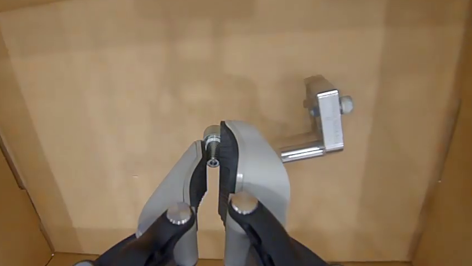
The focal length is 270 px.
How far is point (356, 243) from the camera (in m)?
0.192
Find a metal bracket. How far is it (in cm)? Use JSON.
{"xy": [325, 106], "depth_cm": 13.4}
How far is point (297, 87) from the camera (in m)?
0.153
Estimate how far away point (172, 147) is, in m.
0.177
